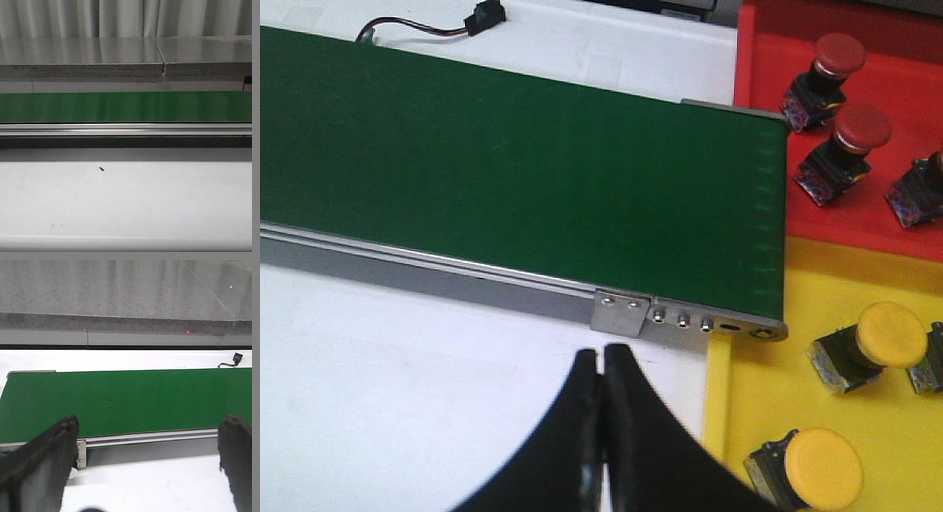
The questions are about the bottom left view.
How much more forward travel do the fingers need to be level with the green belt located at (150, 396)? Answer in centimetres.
31.0
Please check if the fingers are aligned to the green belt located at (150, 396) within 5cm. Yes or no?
no
